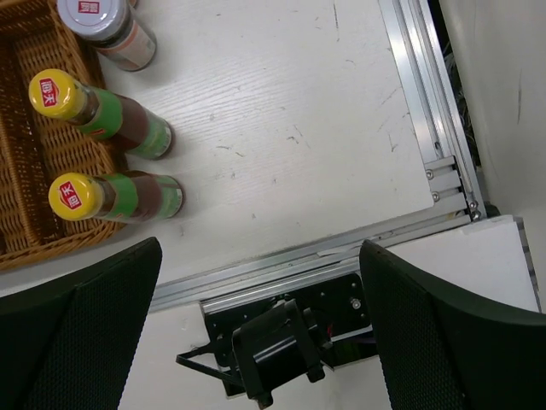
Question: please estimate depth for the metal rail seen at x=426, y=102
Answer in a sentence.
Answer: The metal rail seen at x=426, y=102 lies at roughly 42.3 cm from the camera.

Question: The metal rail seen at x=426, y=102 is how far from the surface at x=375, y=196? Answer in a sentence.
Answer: The estimated distance from the metal rail seen at x=426, y=102 to the surface at x=375, y=196 is 14.0 cm.

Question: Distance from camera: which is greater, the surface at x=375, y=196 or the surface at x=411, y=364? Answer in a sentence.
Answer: Given the surface at x=375, y=196 and the surface at x=411, y=364, the farther one from the lens is the surface at x=375, y=196.

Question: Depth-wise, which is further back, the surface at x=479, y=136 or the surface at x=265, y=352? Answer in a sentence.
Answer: Of the pair the surface at x=479, y=136 and the surface at x=265, y=352, the one farther out is the surface at x=479, y=136.

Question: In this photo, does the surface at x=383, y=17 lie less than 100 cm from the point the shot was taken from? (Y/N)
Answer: Y

